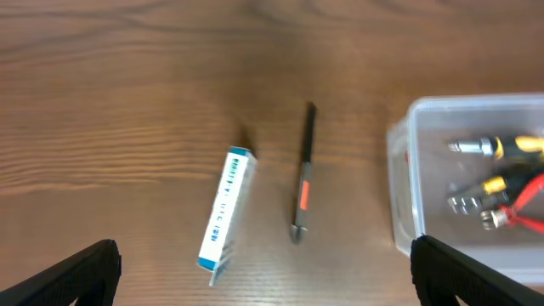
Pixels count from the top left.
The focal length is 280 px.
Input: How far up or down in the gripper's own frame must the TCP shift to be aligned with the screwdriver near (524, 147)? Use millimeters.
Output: 76 millimeters down.
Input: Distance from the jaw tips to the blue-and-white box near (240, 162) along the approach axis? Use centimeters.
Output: 20.2 centimeters.
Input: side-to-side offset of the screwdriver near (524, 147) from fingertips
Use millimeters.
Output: 324 millimeters to the right.
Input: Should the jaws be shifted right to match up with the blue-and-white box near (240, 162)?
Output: Nope.
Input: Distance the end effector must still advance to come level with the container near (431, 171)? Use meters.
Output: 0.260 meters.
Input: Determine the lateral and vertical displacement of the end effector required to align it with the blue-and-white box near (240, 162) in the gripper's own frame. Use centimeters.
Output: 3.6 centimeters to the left, 7.3 centimeters down.
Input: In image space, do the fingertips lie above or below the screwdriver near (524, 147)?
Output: Below.
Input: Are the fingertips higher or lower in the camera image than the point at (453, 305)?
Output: Higher.
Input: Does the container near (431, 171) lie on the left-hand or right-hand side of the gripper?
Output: Right.
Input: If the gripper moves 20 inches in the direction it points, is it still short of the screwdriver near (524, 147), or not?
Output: Nope.
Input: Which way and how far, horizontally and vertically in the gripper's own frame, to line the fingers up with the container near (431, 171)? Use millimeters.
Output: 218 millimeters to the right, 117 millimeters down.
